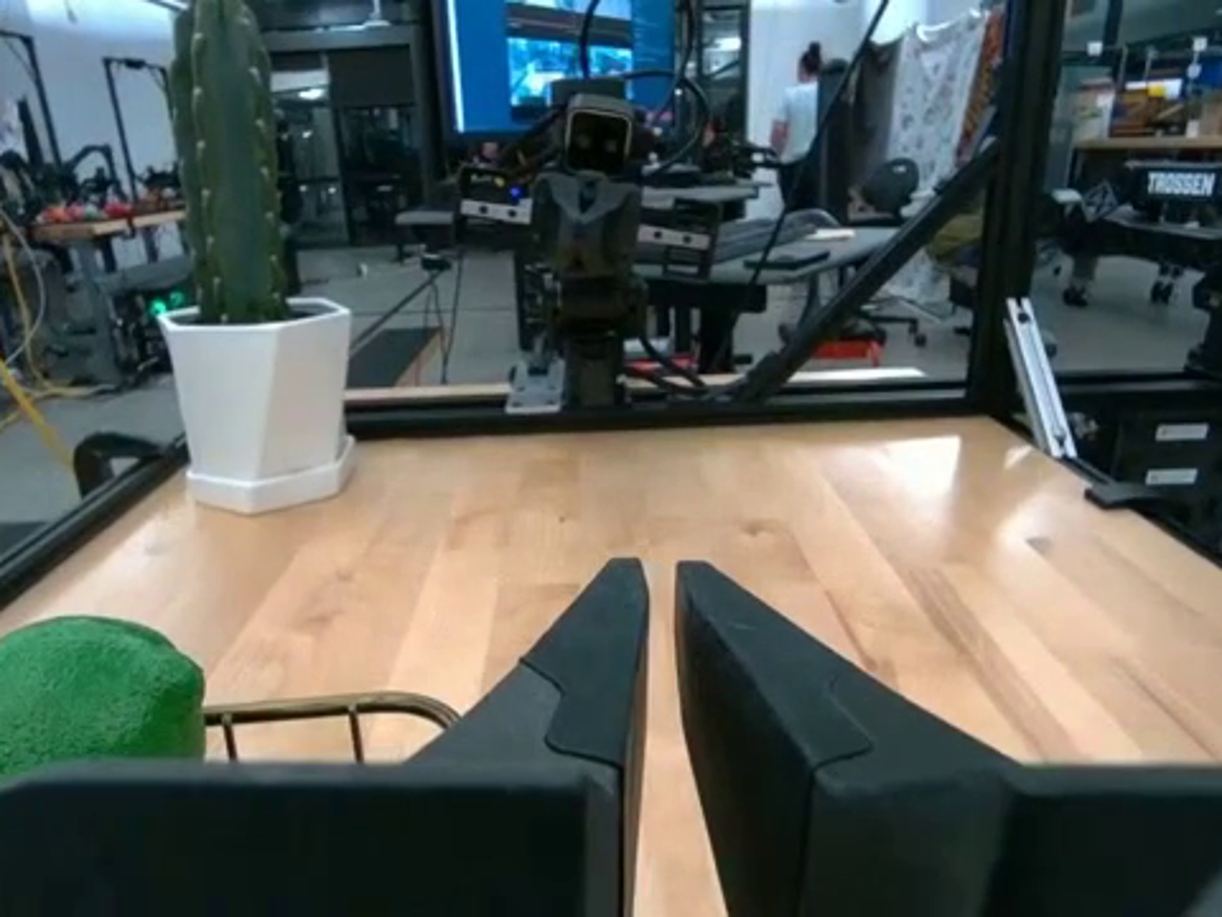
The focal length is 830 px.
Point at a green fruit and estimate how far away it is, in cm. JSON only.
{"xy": [82, 689], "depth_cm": 14.8}
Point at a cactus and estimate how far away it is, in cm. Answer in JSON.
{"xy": [220, 67], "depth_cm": 53.0}
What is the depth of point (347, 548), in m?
0.553
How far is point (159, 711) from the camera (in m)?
0.150
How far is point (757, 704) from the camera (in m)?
0.070
